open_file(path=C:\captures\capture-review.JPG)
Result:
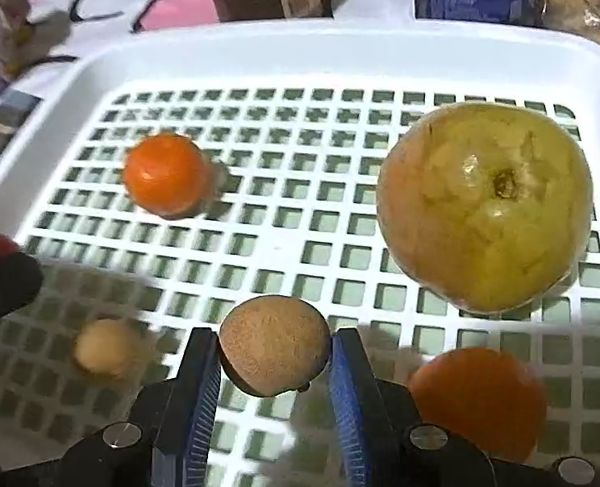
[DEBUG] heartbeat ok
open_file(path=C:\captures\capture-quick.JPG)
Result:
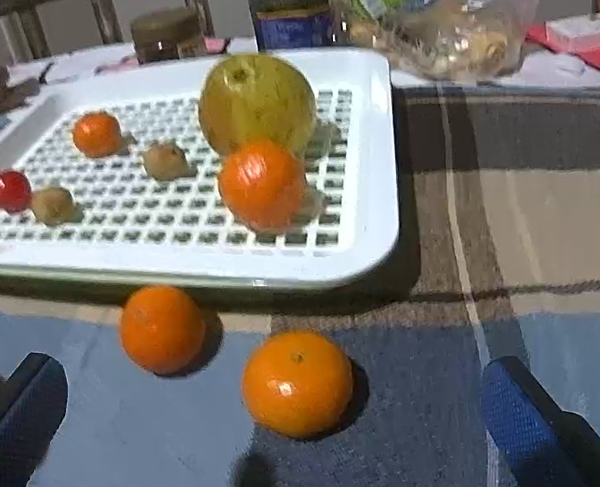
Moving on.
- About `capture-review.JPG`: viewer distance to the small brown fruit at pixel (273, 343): 11.4 cm
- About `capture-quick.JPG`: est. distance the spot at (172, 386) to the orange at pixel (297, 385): 6.7 cm
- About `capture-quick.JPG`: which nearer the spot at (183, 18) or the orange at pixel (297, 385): the orange at pixel (297, 385)
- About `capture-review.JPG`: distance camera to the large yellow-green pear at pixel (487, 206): 12.0 cm
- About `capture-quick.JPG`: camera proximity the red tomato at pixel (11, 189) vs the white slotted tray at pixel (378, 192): the white slotted tray
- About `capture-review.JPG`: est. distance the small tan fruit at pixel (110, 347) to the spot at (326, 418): 7.7 cm
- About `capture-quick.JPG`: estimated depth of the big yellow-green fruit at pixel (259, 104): 26.3 cm
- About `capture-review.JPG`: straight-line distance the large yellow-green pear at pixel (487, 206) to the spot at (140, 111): 21.5 cm
